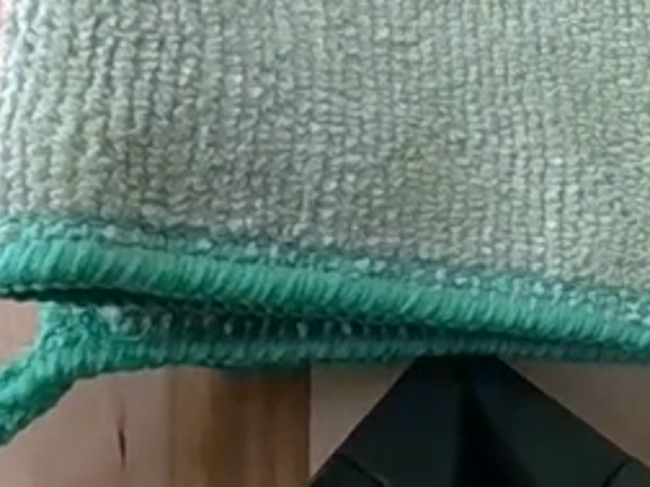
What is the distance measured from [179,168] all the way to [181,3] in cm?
1.8

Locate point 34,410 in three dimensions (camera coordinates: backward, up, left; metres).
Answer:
(-0.098, -0.019, 0.033)

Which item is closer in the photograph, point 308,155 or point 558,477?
point 558,477

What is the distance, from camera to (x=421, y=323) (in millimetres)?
93

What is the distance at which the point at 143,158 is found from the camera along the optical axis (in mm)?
87

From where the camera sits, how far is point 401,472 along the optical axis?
0.229 feet

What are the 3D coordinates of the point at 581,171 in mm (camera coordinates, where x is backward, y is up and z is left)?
(-94, 8, -30)

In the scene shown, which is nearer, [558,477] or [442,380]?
[558,477]

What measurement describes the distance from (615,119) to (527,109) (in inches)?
0.42

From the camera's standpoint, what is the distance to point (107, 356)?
0.093 metres

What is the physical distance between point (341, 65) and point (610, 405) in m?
0.056

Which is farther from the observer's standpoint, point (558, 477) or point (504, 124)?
point (504, 124)

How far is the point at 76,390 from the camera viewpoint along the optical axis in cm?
10.7

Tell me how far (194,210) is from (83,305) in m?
0.016

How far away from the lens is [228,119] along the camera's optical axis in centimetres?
8.9

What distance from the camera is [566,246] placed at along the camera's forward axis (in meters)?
0.093

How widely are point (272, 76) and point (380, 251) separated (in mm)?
22

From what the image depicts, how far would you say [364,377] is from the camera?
0.107m

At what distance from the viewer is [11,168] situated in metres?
0.085

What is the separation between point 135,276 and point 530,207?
0.043 metres

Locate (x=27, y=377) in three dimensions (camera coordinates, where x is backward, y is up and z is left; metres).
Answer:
(-0.096, -0.015, 0.033)
